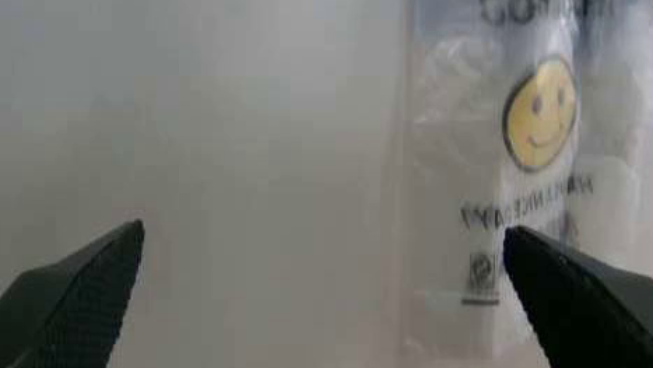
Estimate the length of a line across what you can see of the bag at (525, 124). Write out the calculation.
Actual span ~ 26.5 cm
Opposite edges: (408, 119), (644, 131)
Span in the image = sqrt((644 - 408)**2 + (131 - 119)**2) = 236 px
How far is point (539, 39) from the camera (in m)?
0.413
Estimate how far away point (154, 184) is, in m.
0.493
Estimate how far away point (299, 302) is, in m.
0.538
